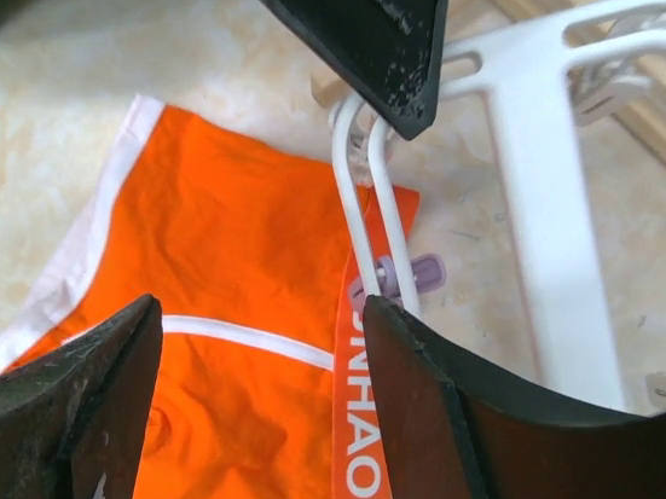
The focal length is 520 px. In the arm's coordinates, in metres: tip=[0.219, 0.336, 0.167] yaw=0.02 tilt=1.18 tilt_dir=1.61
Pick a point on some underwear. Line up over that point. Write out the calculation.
Underwear: at (209, 230)
Going straight down, the gripper lands at: (277, 350)
Offset right in the picture ≈ -0.039 m
Offset up in the picture ≈ 0.066 m
Picture right, in the arm's axes = (cos(yaw), sin(yaw)) = (cos(0.02), sin(0.02)) = (1.000, 0.020)
Picture up, in the arm's axes = (-sin(yaw), cos(yaw)) = (-0.020, 1.000)
Move = offset right * picture right + offset up * picture up = -0.039 * (1.000, 0.020) + 0.066 * (-0.020, 1.000) = (-0.040, 0.065) m
Goal = tip + move = (0.219, 0.336) + (-0.040, 0.065) = (0.179, 0.401) m
Length of the move = sqrt((-0.040)^2 + 0.065^2) = 0.076 m
Already lined up (within 0.02 m)? 0.076 >= 0.02, so no
